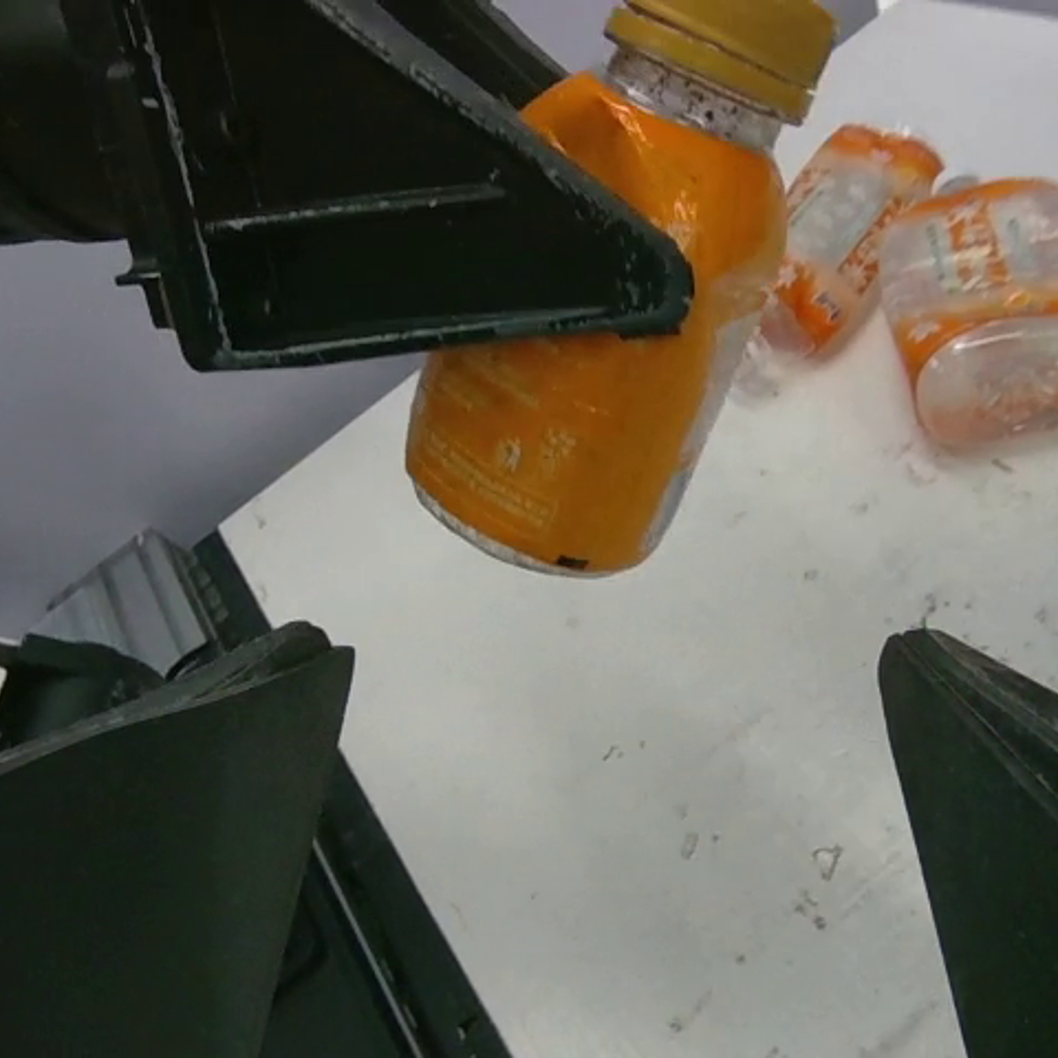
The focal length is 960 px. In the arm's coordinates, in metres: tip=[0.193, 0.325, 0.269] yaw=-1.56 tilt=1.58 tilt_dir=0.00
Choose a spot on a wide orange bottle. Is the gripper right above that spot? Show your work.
Wide orange bottle: at (563, 424)
Spot straight below the gripper: (887, 1038)
Offset right in the image ≈ -0.008 m
Offset up in the image ≈ 0.046 m
Image right, in the arm's axes = (cos(yaw), sin(yaw)) = (cos(-1.56), sin(-1.56)) = (0.011, -1.000)
Image up, in the arm's axes = (-sin(yaw), cos(yaw)) = (1.000, 0.011)
Move = offset right × image right + offset up × image up = -0.008 × (0.011, -1.000) + 0.046 × (1.000, 0.011) = (0.046, 0.009) m
Target = tip + move = (0.193, 0.325) + (0.046, 0.009) = (0.239, 0.334) m
Length of the move = √(0.046² + 0.009²) = 0.047 m
Lined up (within 0.02 m)? 0.047 ≥ 0.02, so no
